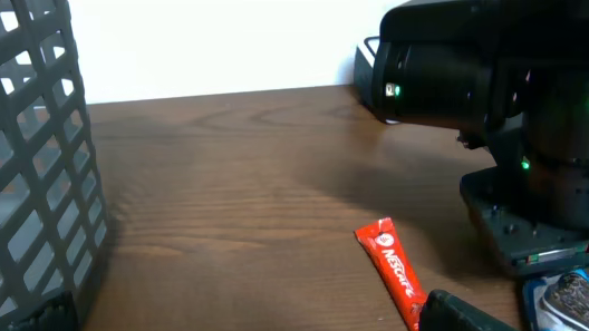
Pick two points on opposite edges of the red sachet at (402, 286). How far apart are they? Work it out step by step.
Real size: about 2.4 cm
Opposite edges: (389, 293), (417, 279)
Size in the image = sqrt((417 - 389)^2 + (293 - 279)^2) = 31 px
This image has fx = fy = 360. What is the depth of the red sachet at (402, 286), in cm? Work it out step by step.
Depth = focal length * real size / size in the image = 360 * 2.4 / 31 = 27.9 cm
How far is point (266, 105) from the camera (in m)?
0.556
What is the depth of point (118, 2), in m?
0.506
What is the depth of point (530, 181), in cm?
20.6
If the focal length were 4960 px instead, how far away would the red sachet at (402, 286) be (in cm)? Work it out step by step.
Depth = focal length * real size / size in the image = 4960 * 2.4 / 31 = 384.0 cm
